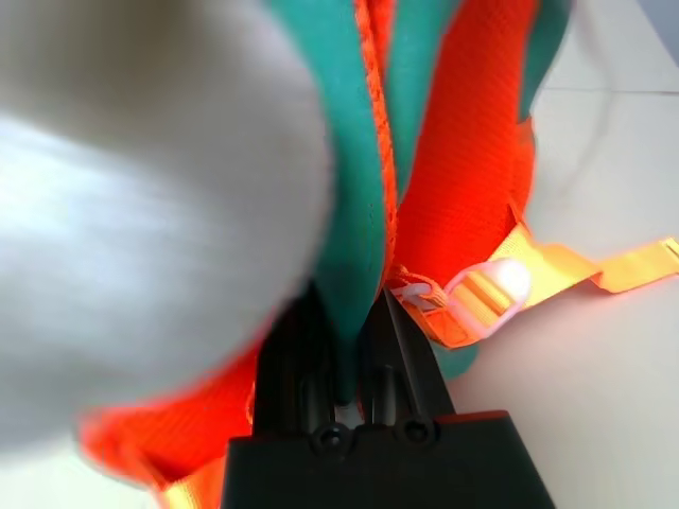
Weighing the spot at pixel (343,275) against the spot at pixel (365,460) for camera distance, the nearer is the spot at pixel (365,460).
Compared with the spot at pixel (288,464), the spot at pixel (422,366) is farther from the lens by 2.4 centimeters.
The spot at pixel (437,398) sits 8.1 centimeters from the camera.
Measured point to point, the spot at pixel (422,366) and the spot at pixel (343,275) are 3.0 centimeters apart.
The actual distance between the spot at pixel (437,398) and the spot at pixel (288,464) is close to 3.2 centimeters.
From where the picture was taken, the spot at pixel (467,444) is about 6.5 centimeters away.
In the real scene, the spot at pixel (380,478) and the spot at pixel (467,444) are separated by 1.5 centimeters, point to point.
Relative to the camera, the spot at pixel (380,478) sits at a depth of 6.2 centimeters.
